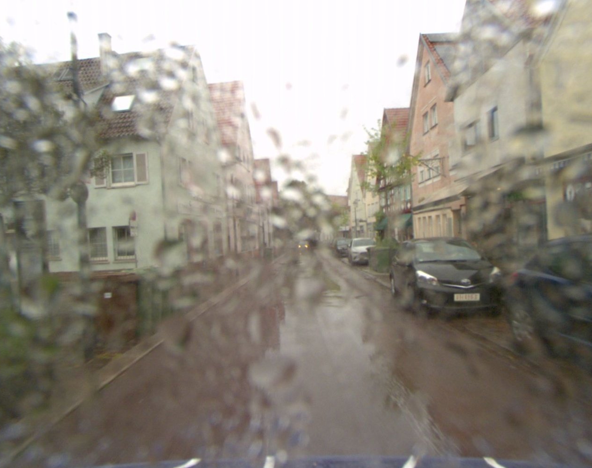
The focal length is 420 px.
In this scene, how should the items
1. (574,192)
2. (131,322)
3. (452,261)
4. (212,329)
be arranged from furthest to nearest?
(574,192) → (452,261) → (212,329) → (131,322)

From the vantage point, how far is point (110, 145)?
17.6m

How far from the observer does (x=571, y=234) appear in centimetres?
1220

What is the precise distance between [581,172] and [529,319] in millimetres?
8316

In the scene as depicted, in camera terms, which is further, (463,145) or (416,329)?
(463,145)

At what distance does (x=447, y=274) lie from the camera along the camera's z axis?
8168 millimetres

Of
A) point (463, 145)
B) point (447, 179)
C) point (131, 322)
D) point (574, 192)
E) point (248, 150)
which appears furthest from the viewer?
point (248, 150)

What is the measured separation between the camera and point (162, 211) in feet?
57.2

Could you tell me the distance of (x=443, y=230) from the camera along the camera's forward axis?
25.4 meters

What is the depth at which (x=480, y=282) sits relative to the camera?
302 inches

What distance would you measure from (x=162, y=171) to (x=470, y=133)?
538 inches

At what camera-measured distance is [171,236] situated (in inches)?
685

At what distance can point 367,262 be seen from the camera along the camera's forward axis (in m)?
23.9

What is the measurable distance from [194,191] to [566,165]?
49.8ft

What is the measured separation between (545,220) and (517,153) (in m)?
2.51

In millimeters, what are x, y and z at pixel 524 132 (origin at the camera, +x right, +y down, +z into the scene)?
(7475, -3307, 14567)

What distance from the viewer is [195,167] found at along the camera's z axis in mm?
20934

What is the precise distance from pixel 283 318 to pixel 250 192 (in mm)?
27513

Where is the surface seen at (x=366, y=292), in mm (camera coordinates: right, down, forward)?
(2113, 1808, 13073)

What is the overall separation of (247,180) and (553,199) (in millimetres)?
25014

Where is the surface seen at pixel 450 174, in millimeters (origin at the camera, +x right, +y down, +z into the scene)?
(8196, -3165, 23372)

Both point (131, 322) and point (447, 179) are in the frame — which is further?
point (447, 179)

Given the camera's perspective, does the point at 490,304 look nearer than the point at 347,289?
Yes
